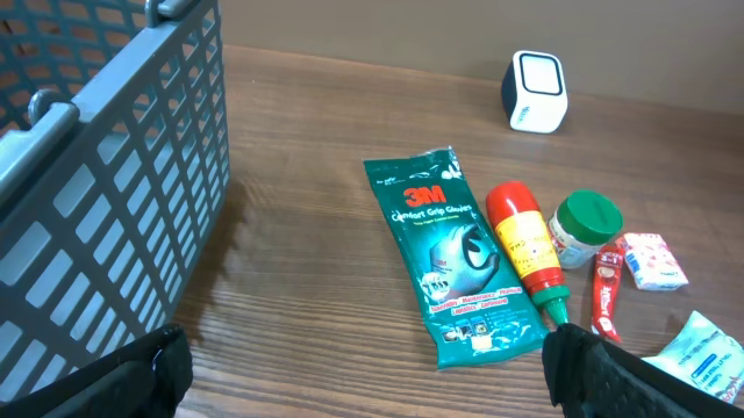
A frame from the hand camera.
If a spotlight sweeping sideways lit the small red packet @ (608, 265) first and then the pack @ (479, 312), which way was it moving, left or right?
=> left
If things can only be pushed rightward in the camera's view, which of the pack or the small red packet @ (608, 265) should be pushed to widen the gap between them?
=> the small red packet
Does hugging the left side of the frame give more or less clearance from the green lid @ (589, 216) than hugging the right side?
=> more
